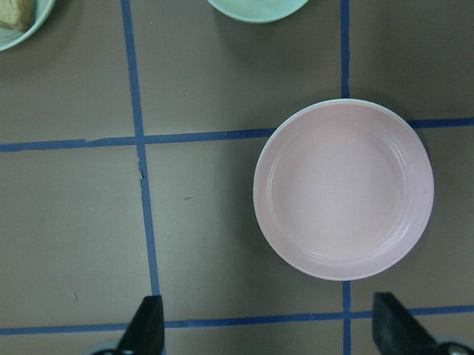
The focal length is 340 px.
Is the white plate at x=344, y=186 small enough across to fit a 27 centimetres opening? Yes.
